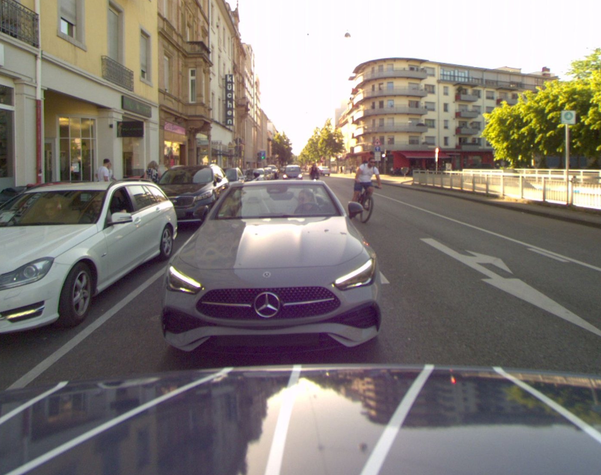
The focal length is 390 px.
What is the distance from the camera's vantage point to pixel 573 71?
4010 cm

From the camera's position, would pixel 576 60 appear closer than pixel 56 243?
No

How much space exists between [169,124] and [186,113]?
10.8 ft

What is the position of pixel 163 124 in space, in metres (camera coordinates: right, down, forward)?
(-6.82, -5.62, 18.70)

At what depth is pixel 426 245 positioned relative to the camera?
809 centimetres

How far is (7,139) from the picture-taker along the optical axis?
9238mm

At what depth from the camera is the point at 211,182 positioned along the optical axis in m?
11.0

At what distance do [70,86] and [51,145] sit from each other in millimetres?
2879

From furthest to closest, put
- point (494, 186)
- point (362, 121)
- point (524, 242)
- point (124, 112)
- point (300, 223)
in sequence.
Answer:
point (362, 121), point (494, 186), point (124, 112), point (524, 242), point (300, 223)

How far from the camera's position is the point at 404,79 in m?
57.8

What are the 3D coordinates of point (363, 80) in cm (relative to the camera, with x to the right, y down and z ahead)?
(1020, -2516, 5972)

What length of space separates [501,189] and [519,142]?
17.9 metres

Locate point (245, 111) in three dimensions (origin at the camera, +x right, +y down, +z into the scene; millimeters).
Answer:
(-6481, -14763, 43976)

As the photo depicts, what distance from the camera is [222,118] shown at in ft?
112

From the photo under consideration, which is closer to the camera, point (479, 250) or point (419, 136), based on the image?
point (479, 250)

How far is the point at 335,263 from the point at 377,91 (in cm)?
6025

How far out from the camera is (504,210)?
570 inches

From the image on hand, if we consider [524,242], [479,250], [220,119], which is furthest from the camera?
[220,119]

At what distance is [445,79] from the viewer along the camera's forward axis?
6101 cm

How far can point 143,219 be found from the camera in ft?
19.4

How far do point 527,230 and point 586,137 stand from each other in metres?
21.9

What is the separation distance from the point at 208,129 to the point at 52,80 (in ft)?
49.2

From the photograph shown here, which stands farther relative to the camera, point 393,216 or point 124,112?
point 124,112
